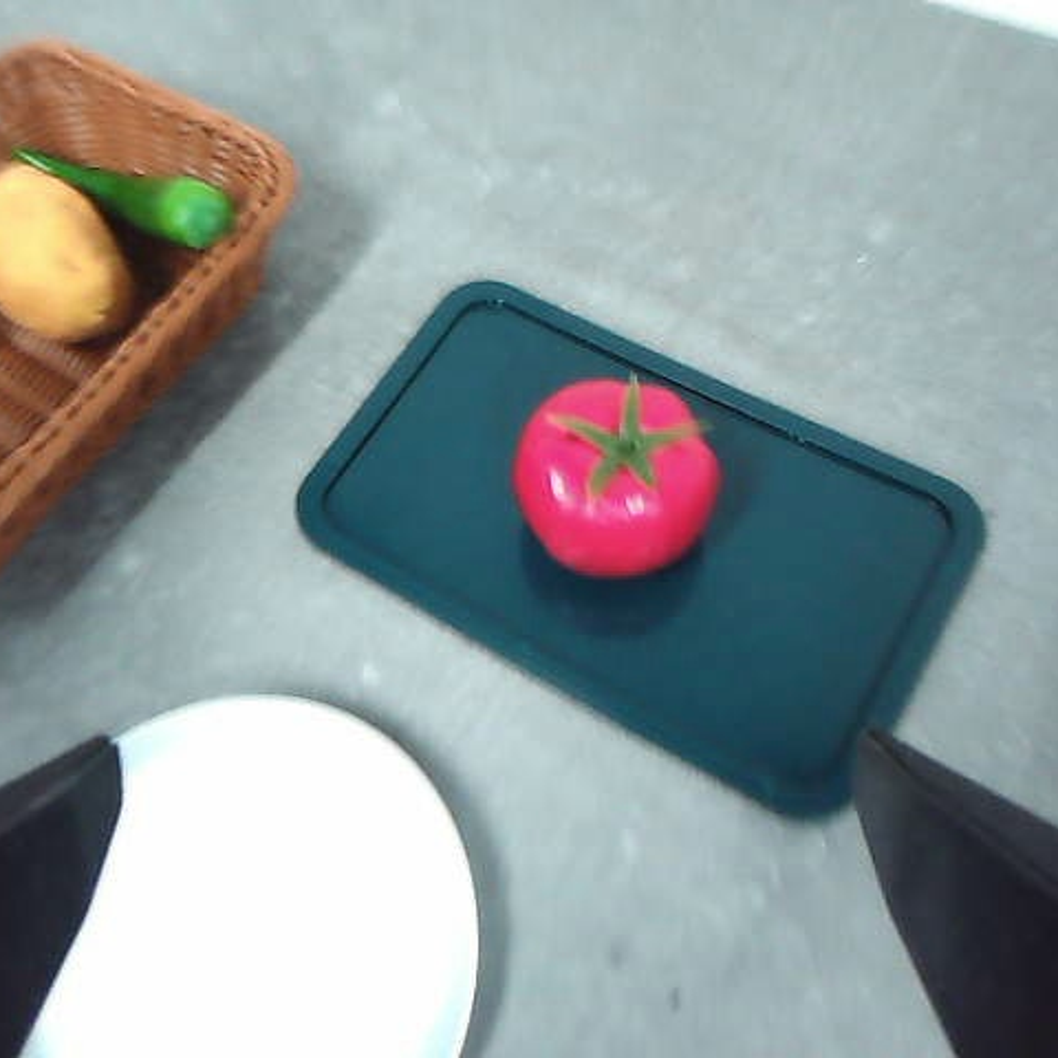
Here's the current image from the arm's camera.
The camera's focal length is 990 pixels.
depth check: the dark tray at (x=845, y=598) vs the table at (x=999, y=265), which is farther The farther one is the table.
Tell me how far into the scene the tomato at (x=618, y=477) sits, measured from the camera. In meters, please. Approximately 0.369m.
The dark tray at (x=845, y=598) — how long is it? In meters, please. I make the dark tray at (x=845, y=598) about 0.266m.
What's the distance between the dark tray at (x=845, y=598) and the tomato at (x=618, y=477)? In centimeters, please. Somewhere around 11.6cm.
